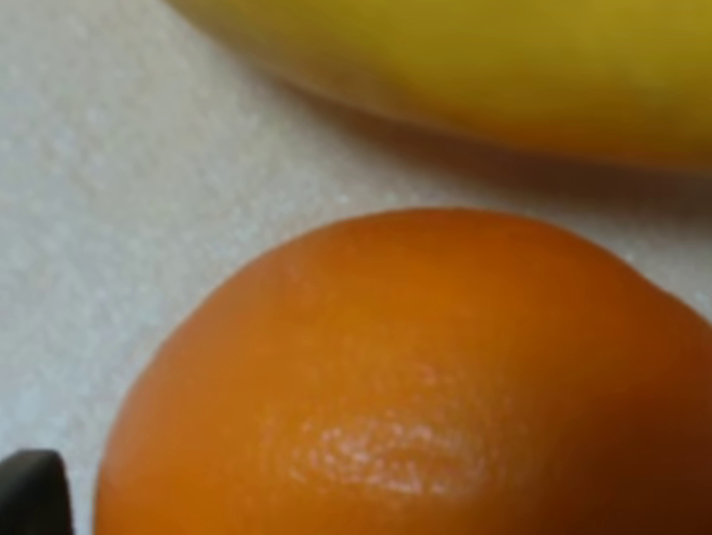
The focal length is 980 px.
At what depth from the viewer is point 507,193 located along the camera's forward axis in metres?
0.13

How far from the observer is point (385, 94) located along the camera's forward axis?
93 mm

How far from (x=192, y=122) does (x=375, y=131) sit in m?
0.02

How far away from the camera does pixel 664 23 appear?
0.251ft

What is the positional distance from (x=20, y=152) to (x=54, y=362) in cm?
3.0

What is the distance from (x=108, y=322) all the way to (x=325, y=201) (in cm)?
3.6

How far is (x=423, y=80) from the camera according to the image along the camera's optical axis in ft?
0.29

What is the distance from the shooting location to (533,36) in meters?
0.08

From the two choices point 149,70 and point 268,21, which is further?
point 149,70

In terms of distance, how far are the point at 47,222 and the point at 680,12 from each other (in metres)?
0.09

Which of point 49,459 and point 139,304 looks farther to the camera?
point 139,304

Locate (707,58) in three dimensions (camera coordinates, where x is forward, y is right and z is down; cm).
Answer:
(7.8, 2.8, -1.7)

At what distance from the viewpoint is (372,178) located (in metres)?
0.13

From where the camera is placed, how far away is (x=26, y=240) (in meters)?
0.14

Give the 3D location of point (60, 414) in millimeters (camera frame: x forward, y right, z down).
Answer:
(146, -42, 21)

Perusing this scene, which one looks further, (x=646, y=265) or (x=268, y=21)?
(x=646, y=265)

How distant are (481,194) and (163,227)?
0.145 feet

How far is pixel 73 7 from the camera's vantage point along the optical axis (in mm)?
130

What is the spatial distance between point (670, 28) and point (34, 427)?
10.8cm

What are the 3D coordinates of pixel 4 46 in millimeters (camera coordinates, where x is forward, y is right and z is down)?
(133, -46, -29)

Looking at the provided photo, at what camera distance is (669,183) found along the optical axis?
0.13 meters
